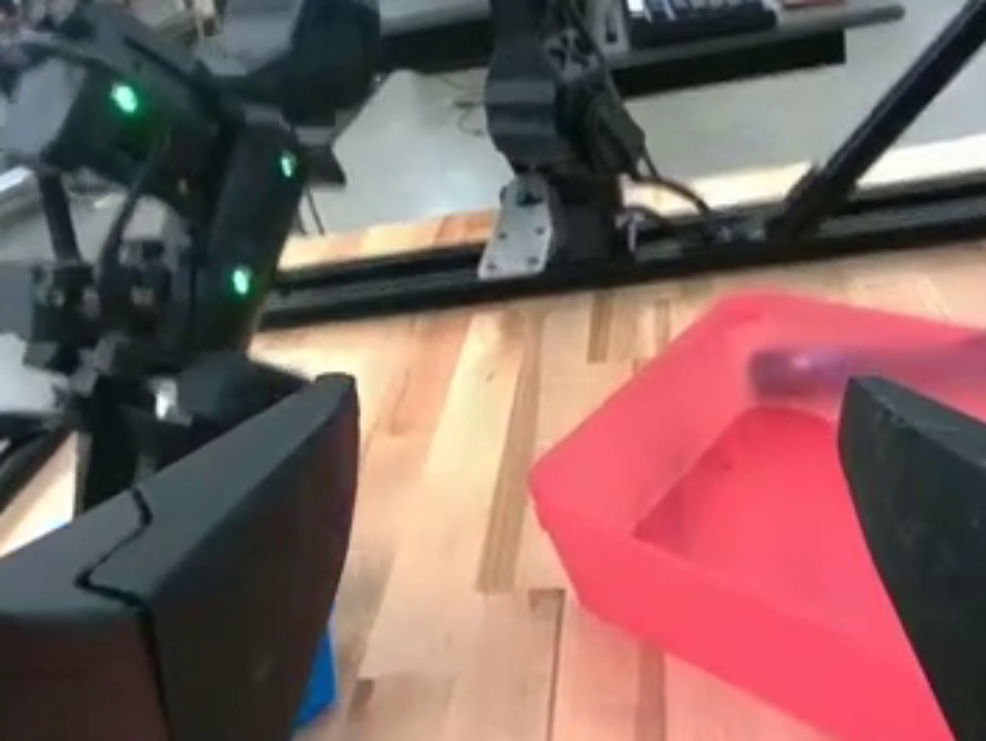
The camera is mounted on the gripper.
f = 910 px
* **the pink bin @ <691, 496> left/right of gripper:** Right.
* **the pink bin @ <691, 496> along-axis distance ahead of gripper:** 28.2 centimetres.
